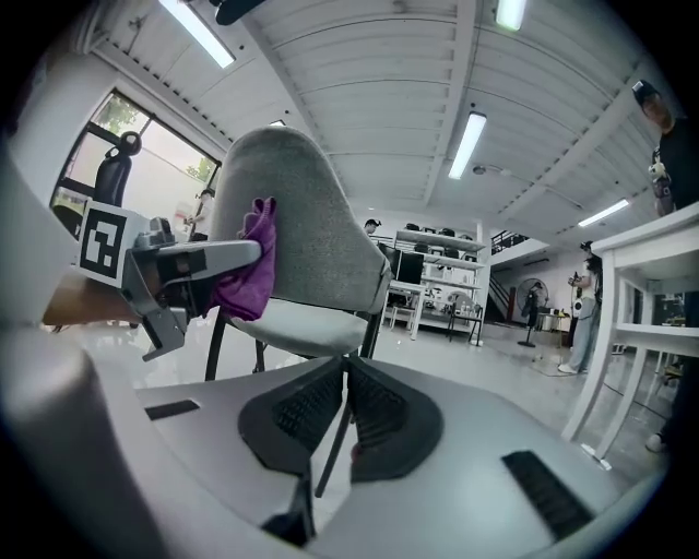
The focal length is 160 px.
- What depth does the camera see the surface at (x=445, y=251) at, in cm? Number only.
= 303.6
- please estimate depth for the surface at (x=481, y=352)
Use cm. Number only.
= 190.6
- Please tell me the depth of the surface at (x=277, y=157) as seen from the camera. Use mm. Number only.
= 202
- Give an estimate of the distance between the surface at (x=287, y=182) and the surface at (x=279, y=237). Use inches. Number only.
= 3.2
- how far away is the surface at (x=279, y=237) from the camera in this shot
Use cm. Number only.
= 22.3
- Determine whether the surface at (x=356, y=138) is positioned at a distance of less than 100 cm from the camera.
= nope
